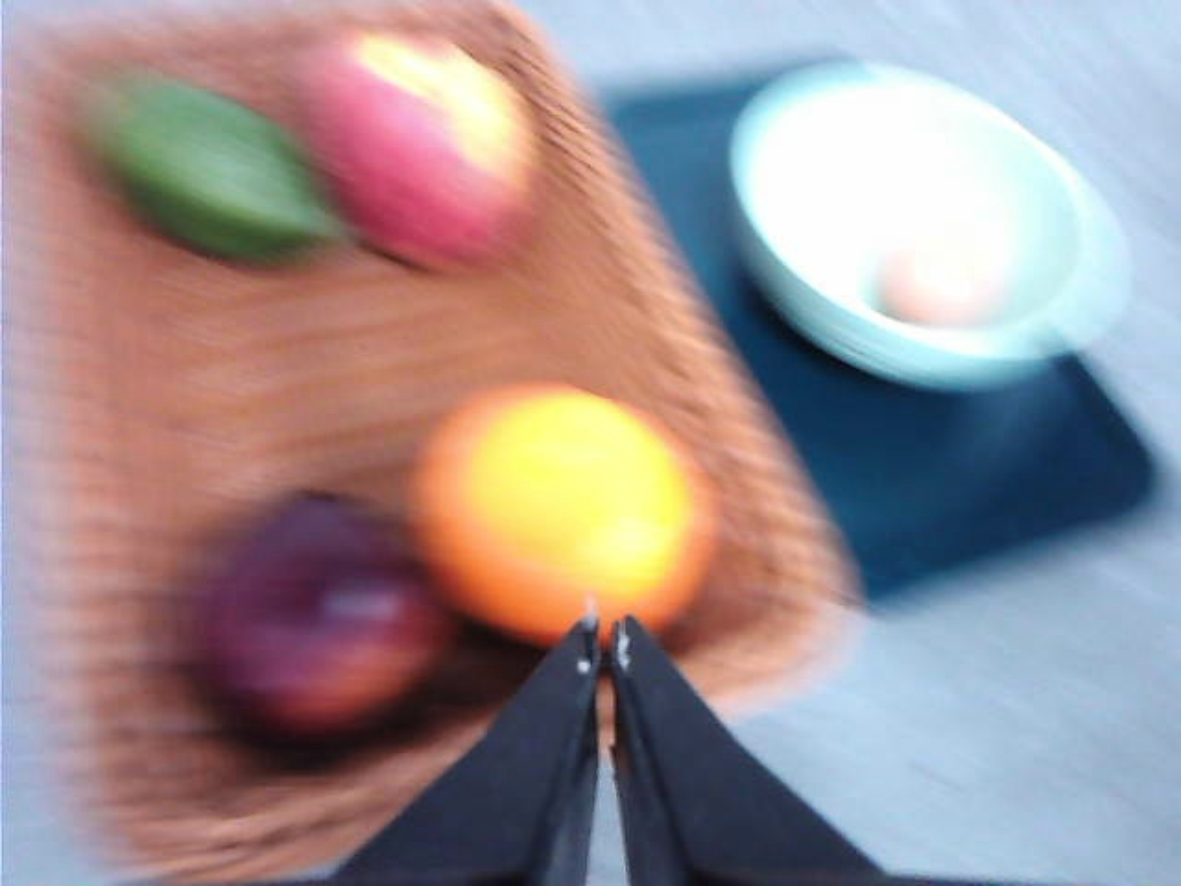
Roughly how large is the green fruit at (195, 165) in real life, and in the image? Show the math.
Real span ≈ 9.6 cm
Opposite edges: (90, 112), (335, 235)
Apparent span = √((335 − 90)² + (235 − 112)²) = 274 px
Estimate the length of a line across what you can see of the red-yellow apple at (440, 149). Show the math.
Real span ≈ 8.2 cm
Opposite edges: (312, 149), (536, 149)
Apparent span = 536 − 312 = 224 px
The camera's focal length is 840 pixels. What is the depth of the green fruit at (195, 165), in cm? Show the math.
Depth = focal length × real span / apparent span = 840 × 9.6 / 274 = 29.4 cm
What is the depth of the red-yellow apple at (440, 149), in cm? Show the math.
Depth = focal length × real span / apparent span = 840 × 8.2 / 224 = 30.7 cm
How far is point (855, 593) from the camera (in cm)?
29.9
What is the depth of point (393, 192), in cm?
30.1
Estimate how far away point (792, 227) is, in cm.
34.3
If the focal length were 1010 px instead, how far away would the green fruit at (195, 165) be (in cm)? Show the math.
Depth = focal length × real span / apparent span = 1010 × 9.6 / 274 = 35.4 cm
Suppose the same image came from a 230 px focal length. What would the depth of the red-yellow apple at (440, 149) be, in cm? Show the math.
Depth = focal length × real span / apparent span = 230 × 8.2 / 224 = 8.4 cm
